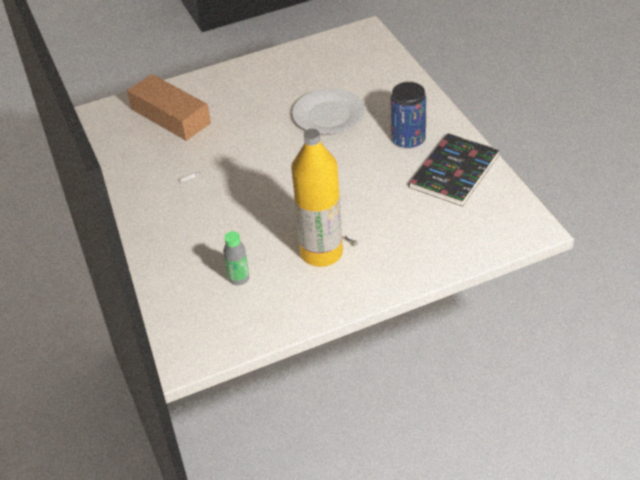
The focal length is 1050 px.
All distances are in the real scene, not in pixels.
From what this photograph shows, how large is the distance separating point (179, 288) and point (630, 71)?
249.9 centimetres

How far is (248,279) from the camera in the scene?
2095mm

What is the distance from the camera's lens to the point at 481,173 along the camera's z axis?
7.390 feet

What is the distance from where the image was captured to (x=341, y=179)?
2.290 metres

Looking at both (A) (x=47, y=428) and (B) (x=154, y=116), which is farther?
(A) (x=47, y=428)

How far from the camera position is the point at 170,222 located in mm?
2227

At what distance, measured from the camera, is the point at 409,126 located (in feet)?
7.532

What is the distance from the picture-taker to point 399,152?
234.1cm

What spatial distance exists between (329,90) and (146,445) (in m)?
1.144

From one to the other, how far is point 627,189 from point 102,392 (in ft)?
6.041

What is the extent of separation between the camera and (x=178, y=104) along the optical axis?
2415 millimetres

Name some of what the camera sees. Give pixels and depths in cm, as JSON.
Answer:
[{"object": "bottle", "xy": [317, 202], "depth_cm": 198.2}, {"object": "jar", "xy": [408, 114], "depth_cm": 227.2}]

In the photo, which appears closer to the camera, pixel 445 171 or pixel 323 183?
pixel 323 183

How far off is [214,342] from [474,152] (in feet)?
2.406

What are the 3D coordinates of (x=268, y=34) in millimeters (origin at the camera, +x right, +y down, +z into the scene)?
(-211, -842, 4299)

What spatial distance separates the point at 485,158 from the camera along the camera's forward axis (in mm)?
2286

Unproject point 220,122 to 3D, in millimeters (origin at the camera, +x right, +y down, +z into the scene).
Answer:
(-233, -275, 2454)

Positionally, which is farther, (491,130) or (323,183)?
(491,130)
